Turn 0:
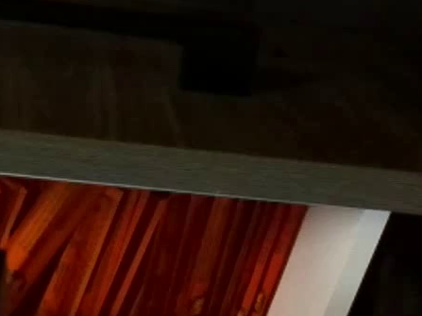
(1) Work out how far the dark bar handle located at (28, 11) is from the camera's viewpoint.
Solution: roughly 317 millimeters
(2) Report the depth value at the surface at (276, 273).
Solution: roughly 409 millimeters
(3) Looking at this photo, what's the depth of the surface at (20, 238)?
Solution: roughly 369 millimeters
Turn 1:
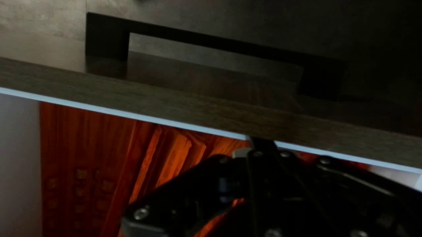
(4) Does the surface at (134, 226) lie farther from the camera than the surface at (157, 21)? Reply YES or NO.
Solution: NO
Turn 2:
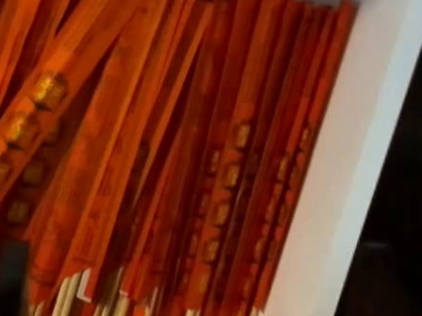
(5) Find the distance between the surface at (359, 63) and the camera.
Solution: roughly 398 millimeters
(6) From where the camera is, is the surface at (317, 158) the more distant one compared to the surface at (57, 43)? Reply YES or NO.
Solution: YES
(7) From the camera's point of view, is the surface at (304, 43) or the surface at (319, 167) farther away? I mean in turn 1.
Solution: the surface at (304, 43)
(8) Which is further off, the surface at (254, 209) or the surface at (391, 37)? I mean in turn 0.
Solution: the surface at (391, 37)
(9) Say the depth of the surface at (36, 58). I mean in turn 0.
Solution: roughly 346 millimeters
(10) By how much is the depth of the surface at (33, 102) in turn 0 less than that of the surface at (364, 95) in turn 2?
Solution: 96 millimeters
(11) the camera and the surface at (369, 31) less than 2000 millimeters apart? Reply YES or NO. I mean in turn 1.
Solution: YES
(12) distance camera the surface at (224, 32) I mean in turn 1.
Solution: roughly 994 millimeters
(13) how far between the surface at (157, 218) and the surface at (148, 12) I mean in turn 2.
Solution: roughly 117 millimeters
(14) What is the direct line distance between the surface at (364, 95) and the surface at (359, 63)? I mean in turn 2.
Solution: roughly 20 millimeters
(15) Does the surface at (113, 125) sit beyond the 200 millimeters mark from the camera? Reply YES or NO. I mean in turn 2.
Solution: YES
